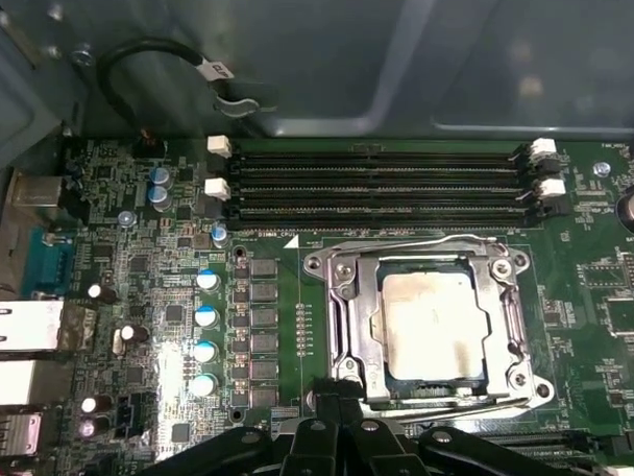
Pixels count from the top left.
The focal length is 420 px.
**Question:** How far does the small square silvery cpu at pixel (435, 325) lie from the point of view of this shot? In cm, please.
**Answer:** The distance between the lens and the small square silvery cpu at pixel (435, 325) is 17.1 cm.

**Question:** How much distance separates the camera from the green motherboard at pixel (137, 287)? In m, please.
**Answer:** Measured from the camera, the green motherboard at pixel (137, 287) is 0.174 m away.

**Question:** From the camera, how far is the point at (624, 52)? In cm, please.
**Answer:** The depth of the point at (624, 52) is 15.7 cm.

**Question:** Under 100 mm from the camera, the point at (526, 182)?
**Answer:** Nope.

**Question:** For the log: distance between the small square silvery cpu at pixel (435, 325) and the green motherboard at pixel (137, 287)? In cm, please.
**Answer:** The straight-line distance between the small square silvery cpu at pixel (435, 325) and the green motherboard at pixel (137, 287) is 12.7 cm.

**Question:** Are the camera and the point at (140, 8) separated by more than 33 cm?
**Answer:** Nope.

